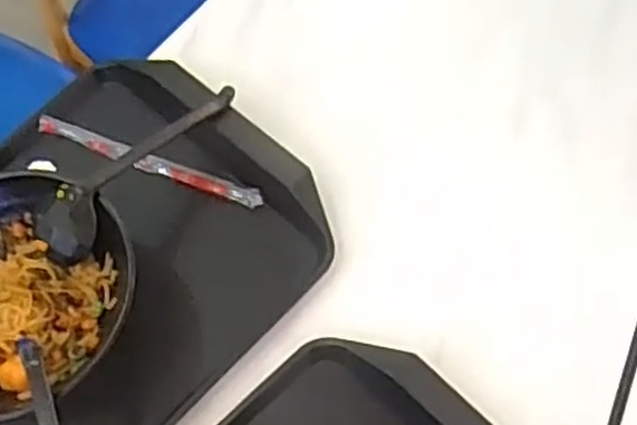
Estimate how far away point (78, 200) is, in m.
0.600
